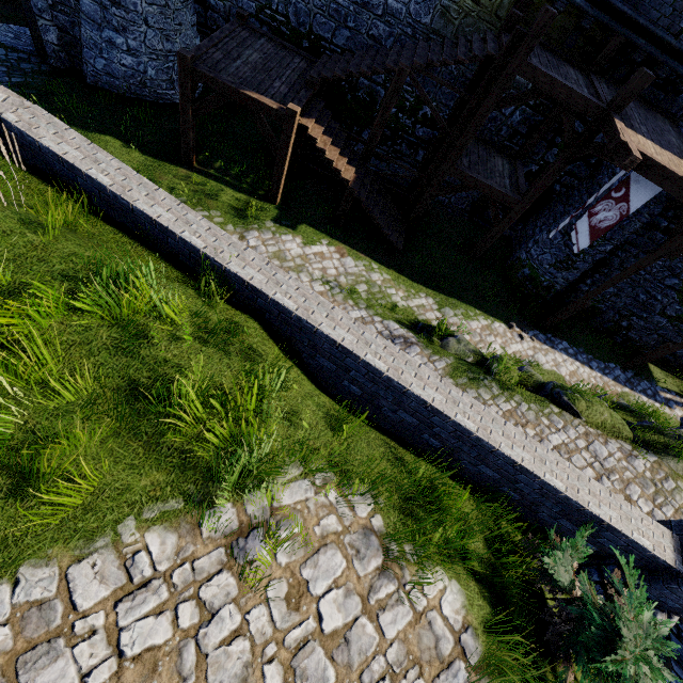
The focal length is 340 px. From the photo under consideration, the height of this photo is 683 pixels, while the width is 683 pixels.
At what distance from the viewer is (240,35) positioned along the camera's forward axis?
1065 centimetres

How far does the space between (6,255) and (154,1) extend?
11.6 metres

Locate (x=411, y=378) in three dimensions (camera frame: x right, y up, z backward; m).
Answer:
(0.98, -0.51, -4.77)

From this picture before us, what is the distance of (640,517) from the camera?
498cm

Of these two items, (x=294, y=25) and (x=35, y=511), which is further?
(x=294, y=25)

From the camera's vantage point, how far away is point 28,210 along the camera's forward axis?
427cm

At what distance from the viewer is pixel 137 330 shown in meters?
3.78

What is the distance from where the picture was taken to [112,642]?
2.56 m

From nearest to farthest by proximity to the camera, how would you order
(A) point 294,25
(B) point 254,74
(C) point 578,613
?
(C) point 578,613
(B) point 254,74
(A) point 294,25

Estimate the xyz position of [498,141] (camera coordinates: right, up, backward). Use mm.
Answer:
(6280, 7983, -13625)

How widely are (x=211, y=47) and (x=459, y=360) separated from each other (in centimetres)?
1145

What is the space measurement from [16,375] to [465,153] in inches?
542

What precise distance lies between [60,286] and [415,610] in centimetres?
502

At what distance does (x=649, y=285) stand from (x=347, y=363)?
14.7m

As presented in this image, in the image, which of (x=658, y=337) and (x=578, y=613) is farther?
(x=658, y=337)

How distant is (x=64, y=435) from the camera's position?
3084 millimetres

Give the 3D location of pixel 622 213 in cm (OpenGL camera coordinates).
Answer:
(822, 373, -998)

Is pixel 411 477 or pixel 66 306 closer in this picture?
pixel 66 306

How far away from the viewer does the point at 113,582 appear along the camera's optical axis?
272 cm

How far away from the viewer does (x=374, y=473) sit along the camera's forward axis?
387cm

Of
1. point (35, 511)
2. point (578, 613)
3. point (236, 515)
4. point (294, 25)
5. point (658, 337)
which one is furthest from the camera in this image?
point (658, 337)

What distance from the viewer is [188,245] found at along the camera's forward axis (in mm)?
4676

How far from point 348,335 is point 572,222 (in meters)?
12.2
